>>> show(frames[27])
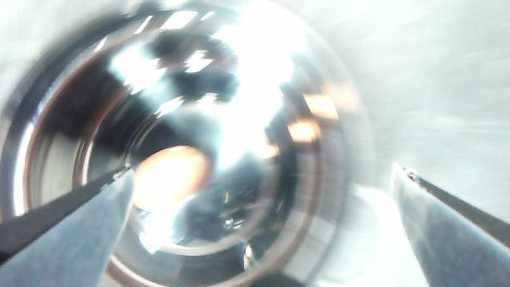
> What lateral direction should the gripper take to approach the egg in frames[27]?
left
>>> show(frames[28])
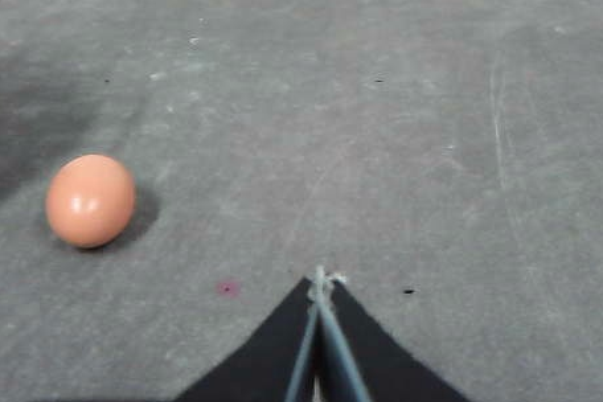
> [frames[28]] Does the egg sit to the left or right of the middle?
left
